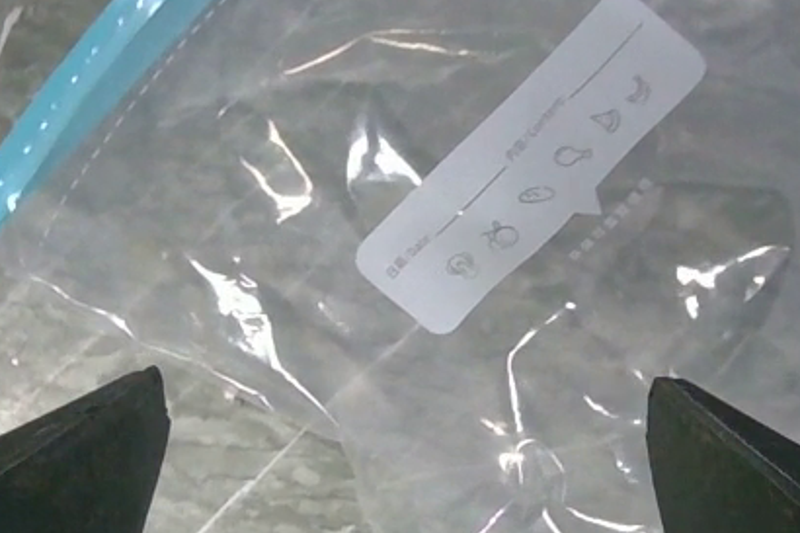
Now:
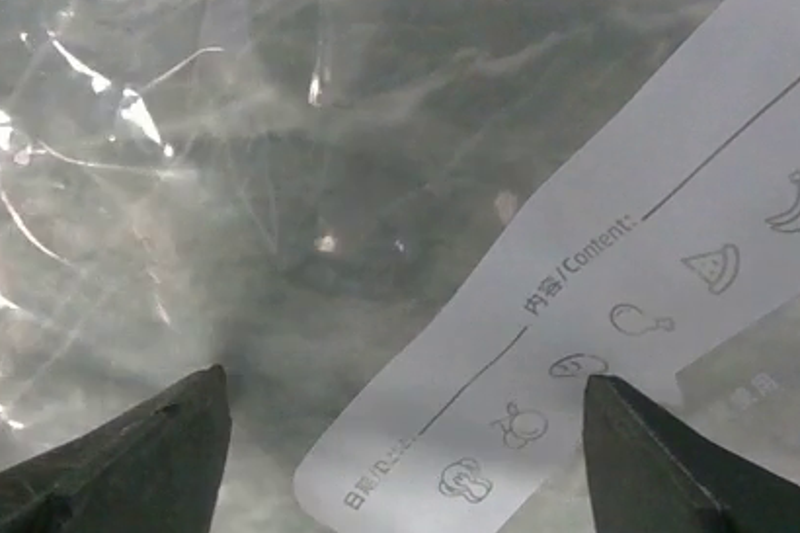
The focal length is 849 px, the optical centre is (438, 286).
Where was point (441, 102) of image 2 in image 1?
[461, 75]
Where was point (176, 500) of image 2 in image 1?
on the gripper
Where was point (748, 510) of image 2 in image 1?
on the gripper
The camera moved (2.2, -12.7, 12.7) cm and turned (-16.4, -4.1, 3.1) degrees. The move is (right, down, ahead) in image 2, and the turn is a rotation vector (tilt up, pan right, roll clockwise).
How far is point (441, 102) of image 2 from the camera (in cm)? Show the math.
In image 1: (461, 75)
Lens distortion: small
With the camera's turn undone = (461, 75) rotated by (16.4, 4.1, -3.1) degrees = (509, -216)
Shift in y = -216 − 102 = -318 px
Pixels from centre = -216 − 286 = -502 px
Depth = (focal length × move down − pixels from centre × move ahead) ÷ shift = (849 × (-12.7) − (-502) × 12.7) ÷ (-318) = (-10782.3 − (-6375.4)) ÷ (-318) = -4406.9 ÷ (-318) = 13.9 cm
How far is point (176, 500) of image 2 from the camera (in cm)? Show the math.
In image 1: it moves with the camera, so can't triangulate
Depth by eye ≈ 12.0 cm
